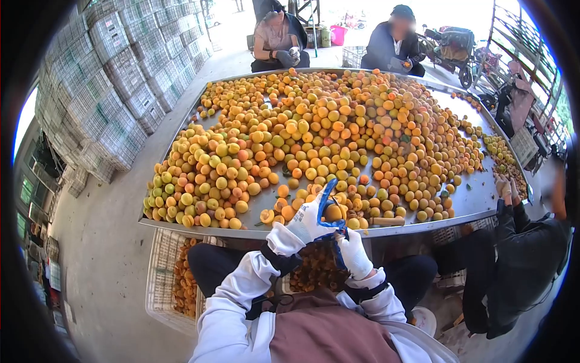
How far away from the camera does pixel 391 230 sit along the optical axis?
0.485 metres

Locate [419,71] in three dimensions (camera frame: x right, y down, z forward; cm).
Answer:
(89.1, -80.2, 95.5)

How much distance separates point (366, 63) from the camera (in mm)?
1143

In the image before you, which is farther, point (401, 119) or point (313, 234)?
point (401, 119)

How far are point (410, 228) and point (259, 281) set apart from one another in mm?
452

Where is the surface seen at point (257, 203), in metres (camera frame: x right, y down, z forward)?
(-0.139, 0.079, 0.637)

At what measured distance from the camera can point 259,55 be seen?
42.70 inches

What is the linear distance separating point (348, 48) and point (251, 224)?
6.767 ft

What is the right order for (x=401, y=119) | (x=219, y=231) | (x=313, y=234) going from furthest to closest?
(x=401, y=119), (x=219, y=231), (x=313, y=234)

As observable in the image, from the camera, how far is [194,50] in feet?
6.372

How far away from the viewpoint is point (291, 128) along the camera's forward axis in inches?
27.11

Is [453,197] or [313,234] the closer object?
[313,234]

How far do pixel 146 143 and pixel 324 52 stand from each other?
8.051 feet

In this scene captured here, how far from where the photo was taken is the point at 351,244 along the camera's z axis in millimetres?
383

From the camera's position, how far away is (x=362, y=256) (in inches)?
14.70

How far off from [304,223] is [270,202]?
0.275 metres

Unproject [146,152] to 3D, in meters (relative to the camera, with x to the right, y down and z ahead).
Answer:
(-1.493, -0.281, 1.360)

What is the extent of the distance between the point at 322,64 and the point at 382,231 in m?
2.145

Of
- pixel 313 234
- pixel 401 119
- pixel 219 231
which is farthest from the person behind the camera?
pixel 401 119

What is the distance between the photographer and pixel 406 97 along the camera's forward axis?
24.13 inches

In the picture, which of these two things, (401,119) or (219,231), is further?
(401,119)

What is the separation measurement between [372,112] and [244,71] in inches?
77.83

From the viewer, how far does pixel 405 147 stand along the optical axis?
63.3 cm
